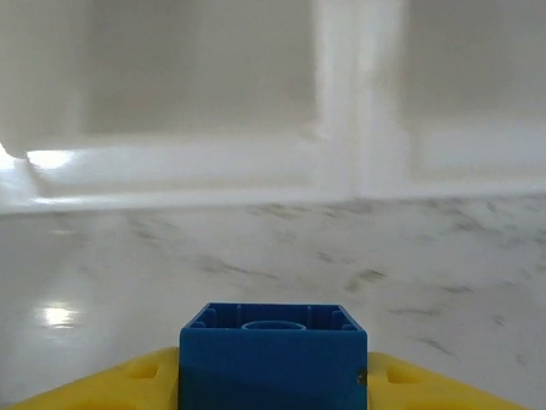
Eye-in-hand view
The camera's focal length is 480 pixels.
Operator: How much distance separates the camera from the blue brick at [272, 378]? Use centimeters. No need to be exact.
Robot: About 8 cm
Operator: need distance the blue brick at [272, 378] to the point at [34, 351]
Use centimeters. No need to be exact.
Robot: About 15 cm
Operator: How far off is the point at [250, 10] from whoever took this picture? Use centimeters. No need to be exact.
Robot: About 20 cm
